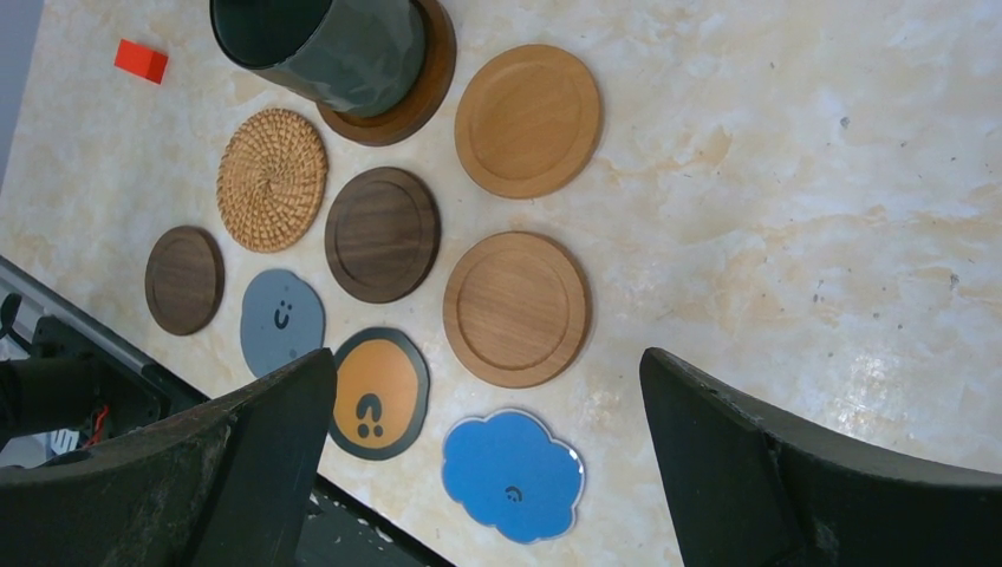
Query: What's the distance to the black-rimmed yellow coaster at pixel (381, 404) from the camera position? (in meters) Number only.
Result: 0.335
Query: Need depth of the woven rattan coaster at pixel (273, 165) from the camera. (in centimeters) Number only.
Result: 37.6
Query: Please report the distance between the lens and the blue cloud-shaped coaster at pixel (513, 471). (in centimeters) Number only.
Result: 29.6
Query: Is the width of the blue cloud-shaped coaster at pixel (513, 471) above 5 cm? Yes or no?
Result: Yes.
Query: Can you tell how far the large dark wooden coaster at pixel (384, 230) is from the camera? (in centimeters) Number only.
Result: 33.3
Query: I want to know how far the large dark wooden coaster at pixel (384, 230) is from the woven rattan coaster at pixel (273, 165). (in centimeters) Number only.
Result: 11.5
